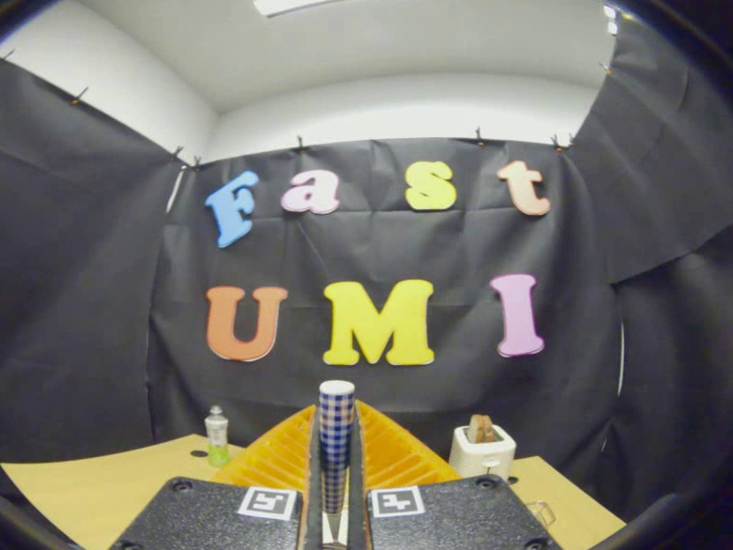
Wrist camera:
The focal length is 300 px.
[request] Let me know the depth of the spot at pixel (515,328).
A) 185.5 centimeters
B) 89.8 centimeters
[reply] B
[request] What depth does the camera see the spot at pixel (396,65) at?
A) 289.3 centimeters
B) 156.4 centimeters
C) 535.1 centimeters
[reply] B
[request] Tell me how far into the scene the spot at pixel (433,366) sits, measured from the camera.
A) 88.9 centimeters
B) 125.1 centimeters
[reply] A
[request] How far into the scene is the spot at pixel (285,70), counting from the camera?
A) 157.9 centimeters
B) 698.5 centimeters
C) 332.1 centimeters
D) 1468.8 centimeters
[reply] A
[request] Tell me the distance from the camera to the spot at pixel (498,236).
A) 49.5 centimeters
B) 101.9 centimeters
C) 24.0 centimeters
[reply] B
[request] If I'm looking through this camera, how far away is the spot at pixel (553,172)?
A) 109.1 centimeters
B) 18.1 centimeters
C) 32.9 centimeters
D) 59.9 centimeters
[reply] A
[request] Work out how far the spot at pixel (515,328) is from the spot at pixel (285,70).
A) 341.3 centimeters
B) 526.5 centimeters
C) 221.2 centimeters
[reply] C
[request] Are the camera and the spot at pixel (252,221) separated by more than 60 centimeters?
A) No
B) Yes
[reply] B
